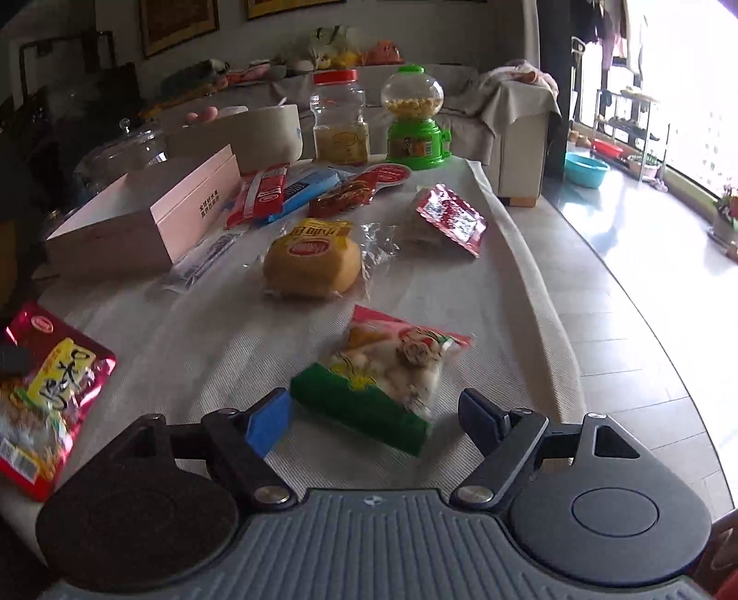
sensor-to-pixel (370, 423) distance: 141 mm.
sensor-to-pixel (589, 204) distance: 1654 mm.
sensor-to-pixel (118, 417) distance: 158 mm.
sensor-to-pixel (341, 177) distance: 395 mm.
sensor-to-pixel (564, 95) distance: 1491 mm.
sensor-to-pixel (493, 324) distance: 201 mm.
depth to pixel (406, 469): 137 mm.
